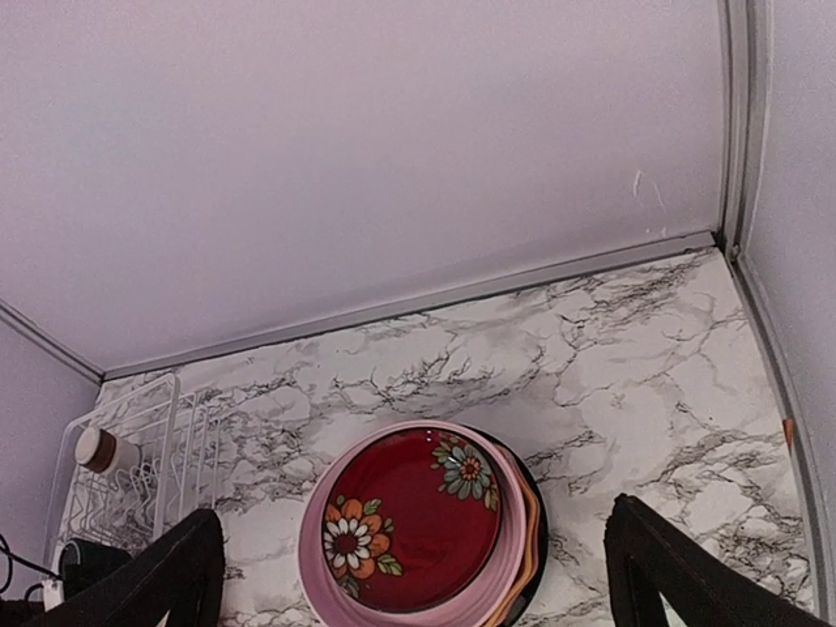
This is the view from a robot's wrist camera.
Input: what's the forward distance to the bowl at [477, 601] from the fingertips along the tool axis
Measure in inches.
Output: about 3.3 inches
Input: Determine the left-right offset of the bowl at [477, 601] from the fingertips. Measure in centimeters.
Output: right: 4.6 centimeters
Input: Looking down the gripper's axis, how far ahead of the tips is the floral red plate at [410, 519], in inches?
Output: about 6.6 inches
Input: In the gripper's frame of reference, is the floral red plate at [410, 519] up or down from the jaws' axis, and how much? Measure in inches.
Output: down: 8.5 inches
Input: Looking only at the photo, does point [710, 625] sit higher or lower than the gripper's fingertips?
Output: lower
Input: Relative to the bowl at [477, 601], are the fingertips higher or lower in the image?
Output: higher
